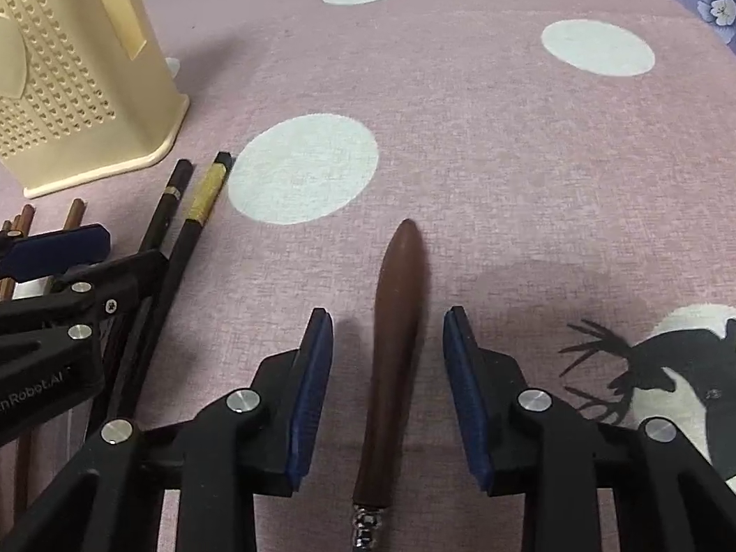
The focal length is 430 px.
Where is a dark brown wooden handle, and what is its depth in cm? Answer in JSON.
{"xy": [400, 297], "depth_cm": 13.5}
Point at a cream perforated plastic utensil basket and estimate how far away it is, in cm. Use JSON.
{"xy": [55, 29], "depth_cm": 13.7}
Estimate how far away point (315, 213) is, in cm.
17.0
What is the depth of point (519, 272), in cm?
14.1
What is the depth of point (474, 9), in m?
0.26
